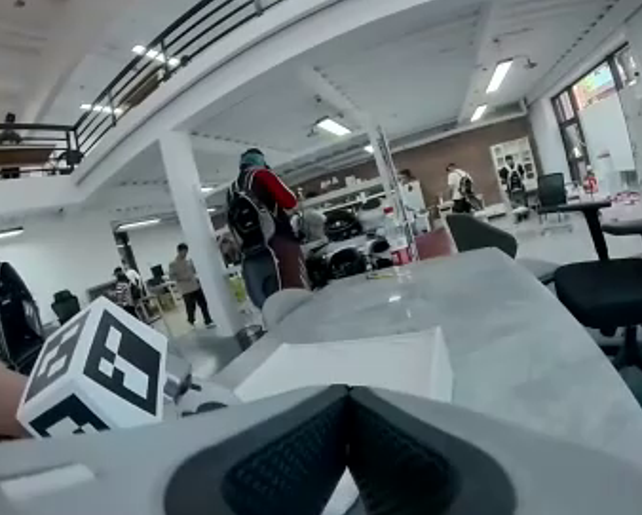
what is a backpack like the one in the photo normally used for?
it's used for carrying your things around on your back.
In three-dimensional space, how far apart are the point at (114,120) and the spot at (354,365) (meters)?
about 4.95 m
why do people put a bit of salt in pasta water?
it seasons the pasta while it cooks so it tastes better.
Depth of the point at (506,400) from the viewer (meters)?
about 0.27 m
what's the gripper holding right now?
nothing, it looks empty
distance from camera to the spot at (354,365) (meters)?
about 0.34 m
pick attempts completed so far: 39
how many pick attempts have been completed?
39 pick attempts
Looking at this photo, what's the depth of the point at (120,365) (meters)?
about 0.15 m
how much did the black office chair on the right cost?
can't tell from the photo
